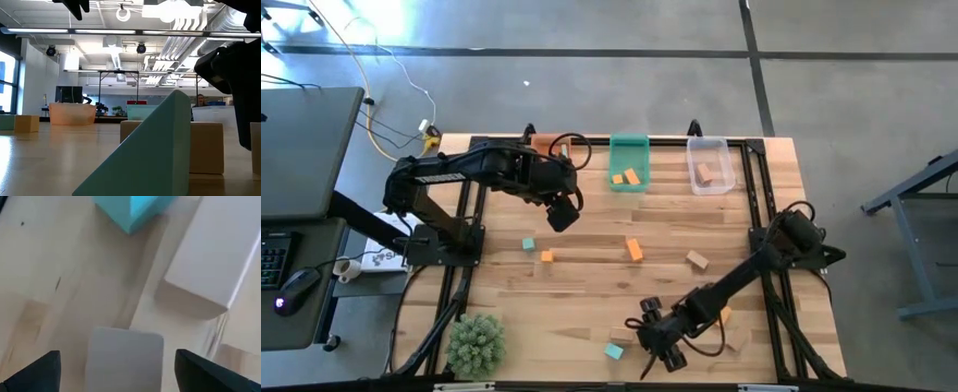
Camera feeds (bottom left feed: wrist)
Are the gripper fingertips closer than 13 cm to the teal block at pixel [136, 197]? Yes or no?
Answer:
Yes
Are the gripper fingertips closer than 3 cm to the wood bar at pixel [227, 244]? Yes or no?
Answer:
No
Are the gripper fingertips closer than 3 cm to the plain wood cube at pixel [124, 369]? Yes or no?
Answer:
Yes
